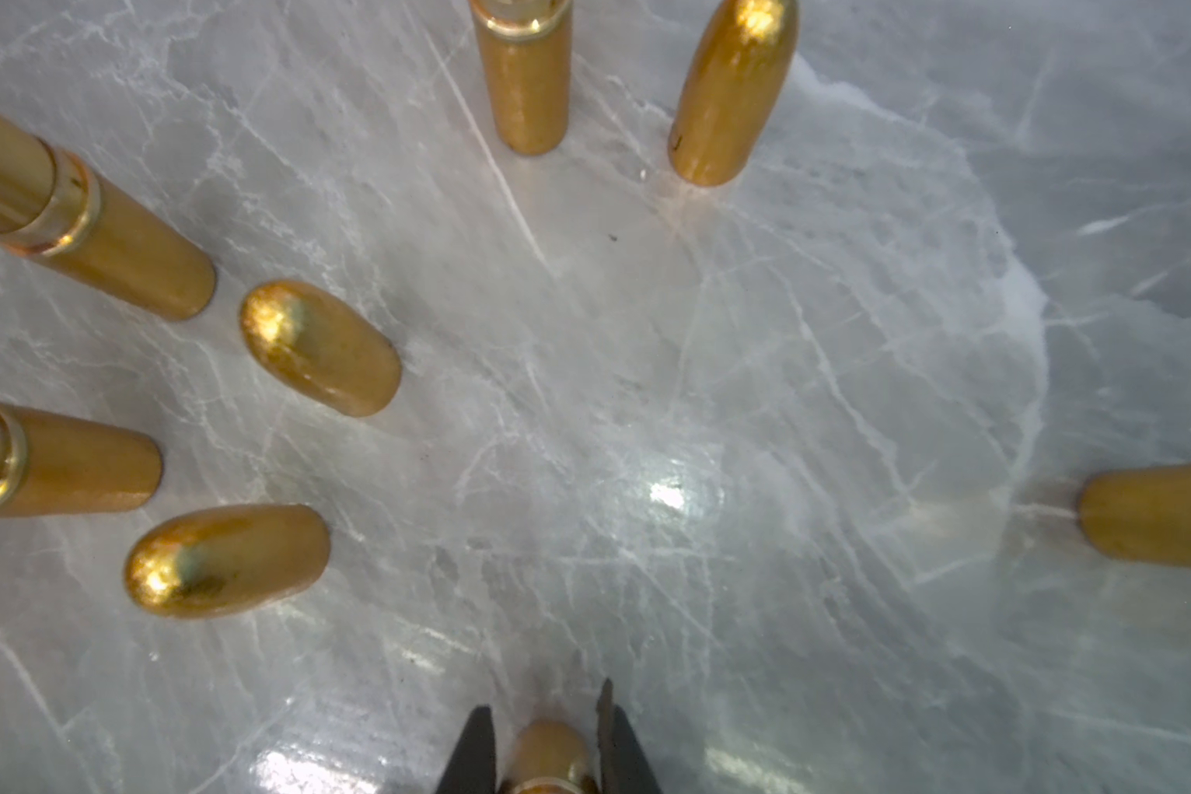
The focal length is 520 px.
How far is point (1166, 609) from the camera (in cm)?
11.0
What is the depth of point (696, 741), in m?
0.110
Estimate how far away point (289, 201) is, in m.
0.128
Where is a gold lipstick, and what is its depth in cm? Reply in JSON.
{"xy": [520, 11], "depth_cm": 9.0}
